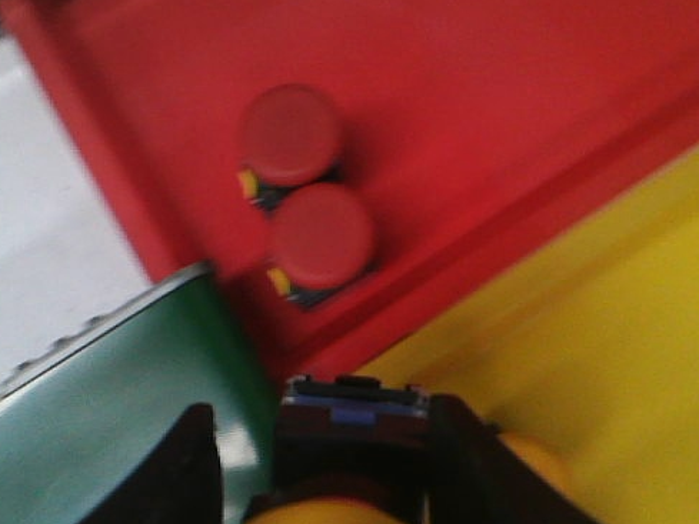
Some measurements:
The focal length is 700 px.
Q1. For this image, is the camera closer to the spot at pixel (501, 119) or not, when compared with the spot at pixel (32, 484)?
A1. No.

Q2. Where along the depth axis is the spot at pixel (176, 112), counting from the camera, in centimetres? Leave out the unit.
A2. 33.5

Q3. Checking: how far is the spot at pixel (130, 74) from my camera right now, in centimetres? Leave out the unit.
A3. 33.9

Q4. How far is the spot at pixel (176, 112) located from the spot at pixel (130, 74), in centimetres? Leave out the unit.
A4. 3.0

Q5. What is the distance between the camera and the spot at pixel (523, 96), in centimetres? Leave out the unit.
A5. 33.8

